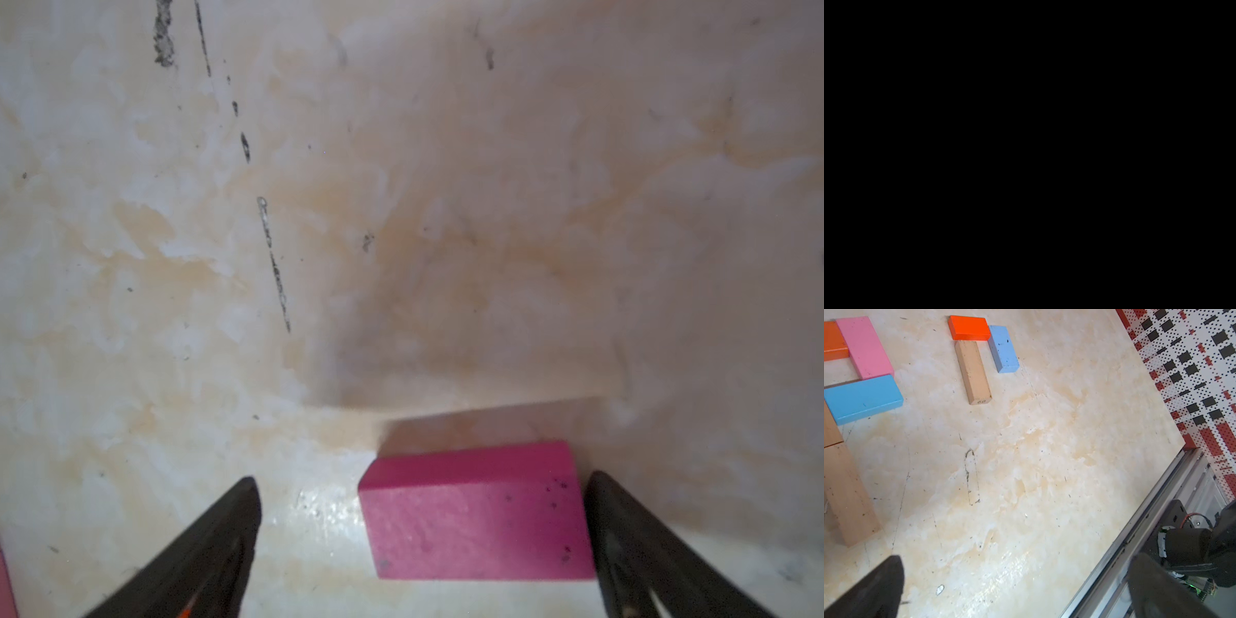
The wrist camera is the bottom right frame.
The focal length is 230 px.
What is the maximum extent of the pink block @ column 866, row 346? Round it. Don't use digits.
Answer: six centimetres
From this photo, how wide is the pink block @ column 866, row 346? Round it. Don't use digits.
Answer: three centimetres
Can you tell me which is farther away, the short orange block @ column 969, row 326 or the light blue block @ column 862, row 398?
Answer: the short orange block
